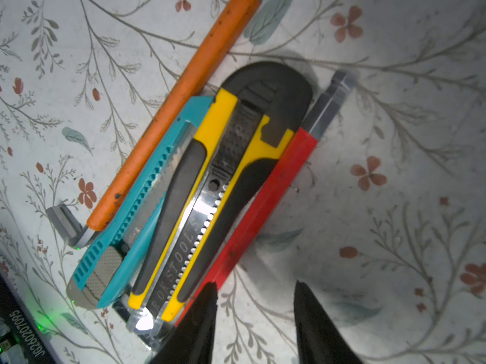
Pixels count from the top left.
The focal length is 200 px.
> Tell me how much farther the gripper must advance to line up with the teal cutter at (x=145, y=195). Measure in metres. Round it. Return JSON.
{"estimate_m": 0.04}
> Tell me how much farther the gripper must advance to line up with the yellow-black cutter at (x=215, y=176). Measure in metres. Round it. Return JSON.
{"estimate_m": 0.02}
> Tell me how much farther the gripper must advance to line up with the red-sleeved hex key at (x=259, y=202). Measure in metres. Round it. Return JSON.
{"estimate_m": 0.02}
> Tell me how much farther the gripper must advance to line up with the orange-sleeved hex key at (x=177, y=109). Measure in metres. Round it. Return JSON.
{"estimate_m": 0.05}
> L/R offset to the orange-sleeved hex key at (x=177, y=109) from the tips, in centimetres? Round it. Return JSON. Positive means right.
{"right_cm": -4}
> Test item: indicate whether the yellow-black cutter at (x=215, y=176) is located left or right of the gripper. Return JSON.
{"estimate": "left"}
